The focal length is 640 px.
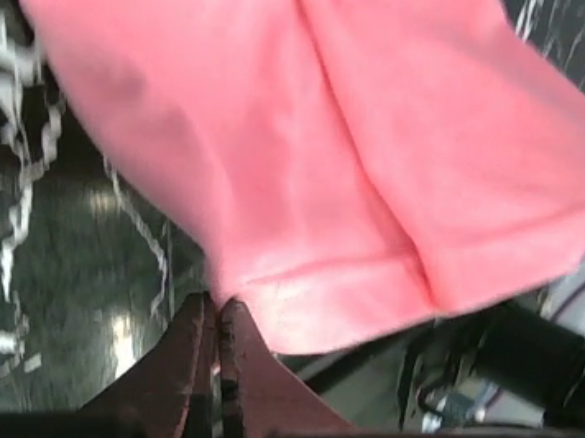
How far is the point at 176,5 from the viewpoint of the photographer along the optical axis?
0.659 feet

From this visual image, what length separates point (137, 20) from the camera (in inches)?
7.55

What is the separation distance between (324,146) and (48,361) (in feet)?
0.410

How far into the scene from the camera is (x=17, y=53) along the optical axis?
0.555 feet

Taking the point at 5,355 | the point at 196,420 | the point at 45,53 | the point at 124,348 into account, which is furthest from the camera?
the point at 124,348

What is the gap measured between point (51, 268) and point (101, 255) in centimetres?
1.8

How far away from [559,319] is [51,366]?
0.548 meters

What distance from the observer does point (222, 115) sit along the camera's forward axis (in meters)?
0.220

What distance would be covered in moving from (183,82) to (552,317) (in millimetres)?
514

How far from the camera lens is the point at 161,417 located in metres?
0.076

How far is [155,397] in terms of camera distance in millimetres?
83

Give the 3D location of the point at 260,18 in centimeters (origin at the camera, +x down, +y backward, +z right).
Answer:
(-7.1, -22.7, -1.2)

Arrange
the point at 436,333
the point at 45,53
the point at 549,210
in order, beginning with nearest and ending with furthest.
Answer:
the point at 45,53 → the point at 549,210 → the point at 436,333

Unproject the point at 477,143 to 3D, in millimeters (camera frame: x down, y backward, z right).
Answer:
(-30, -262, 72)

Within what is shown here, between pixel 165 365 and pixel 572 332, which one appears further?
pixel 572 332

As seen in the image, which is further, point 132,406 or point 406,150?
point 406,150

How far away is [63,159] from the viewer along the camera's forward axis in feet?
0.626

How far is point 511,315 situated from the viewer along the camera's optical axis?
1.572 feet

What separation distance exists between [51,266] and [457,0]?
0.197 metres

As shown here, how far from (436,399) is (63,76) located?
14.96 inches

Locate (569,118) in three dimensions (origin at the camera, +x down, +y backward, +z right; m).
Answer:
(-0.039, -0.258, 0.106)

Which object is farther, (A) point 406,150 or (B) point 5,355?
(A) point 406,150

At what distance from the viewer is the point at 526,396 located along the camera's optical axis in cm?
45.9
